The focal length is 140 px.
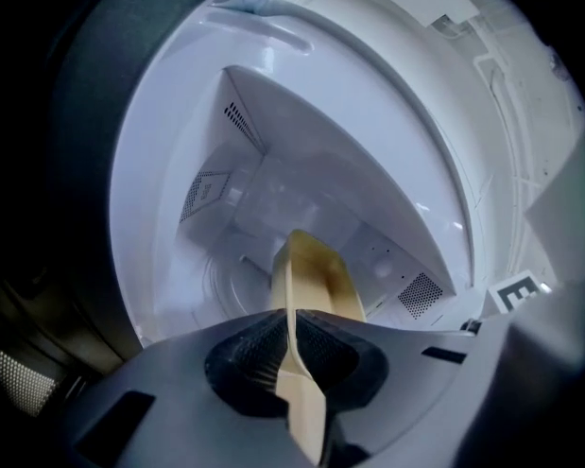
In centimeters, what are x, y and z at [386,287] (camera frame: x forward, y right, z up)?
(21.8, 16.7, -9.6)

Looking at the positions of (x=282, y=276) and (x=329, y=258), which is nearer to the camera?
(x=282, y=276)

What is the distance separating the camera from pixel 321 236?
1.163 feet

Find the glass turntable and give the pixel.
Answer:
(226, 277)

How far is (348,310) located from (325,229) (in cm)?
22.0

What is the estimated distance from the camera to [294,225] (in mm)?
341

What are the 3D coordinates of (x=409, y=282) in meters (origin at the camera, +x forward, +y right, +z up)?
(0.186, 0.191, -0.077)

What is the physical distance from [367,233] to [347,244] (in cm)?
6.0

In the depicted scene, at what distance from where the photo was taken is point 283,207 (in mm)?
323

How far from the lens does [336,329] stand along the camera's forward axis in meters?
0.071

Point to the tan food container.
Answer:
(315, 277)

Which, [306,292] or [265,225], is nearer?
[306,292]

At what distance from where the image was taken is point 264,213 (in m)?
0.322

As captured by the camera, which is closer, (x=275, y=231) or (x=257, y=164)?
(x=257, y=164)

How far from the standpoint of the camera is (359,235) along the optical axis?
33.0 cm

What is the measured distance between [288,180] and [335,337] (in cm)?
29.1

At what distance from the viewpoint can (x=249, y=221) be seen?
1.059ft

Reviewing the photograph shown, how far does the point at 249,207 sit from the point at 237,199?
0.036 meters

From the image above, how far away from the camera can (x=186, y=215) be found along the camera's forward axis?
0.444 ft
